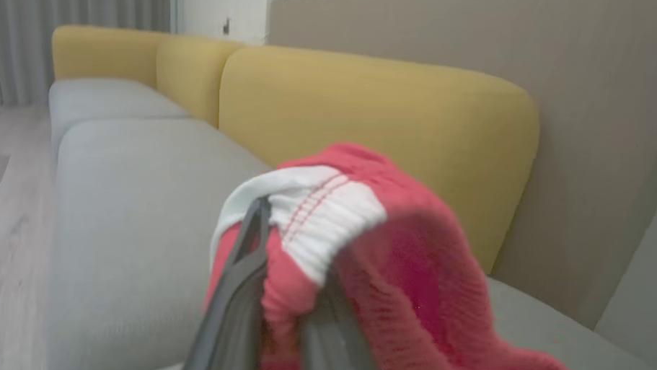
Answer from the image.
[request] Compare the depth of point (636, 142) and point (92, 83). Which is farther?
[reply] That's point (92, 83).
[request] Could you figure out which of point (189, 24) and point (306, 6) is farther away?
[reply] Point (189, 24) is the more distant one.
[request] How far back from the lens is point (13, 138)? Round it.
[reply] Close to 183 cm.
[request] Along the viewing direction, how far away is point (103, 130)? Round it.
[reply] Roughly 107 cm.
